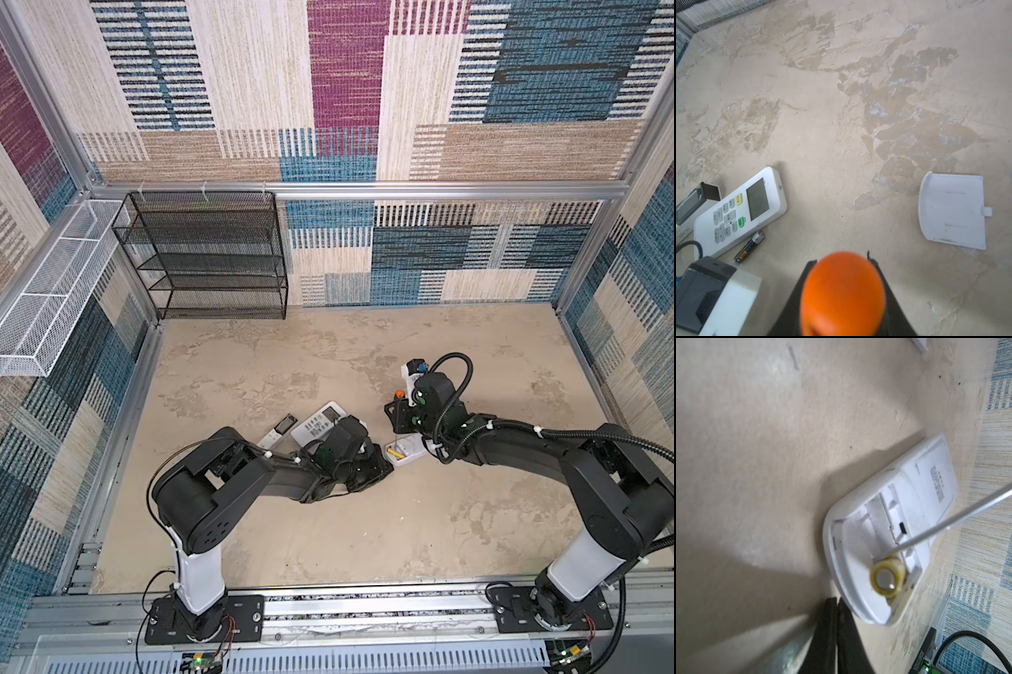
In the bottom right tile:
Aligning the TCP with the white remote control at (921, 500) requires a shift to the right.
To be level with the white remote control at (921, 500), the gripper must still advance 43 mm.
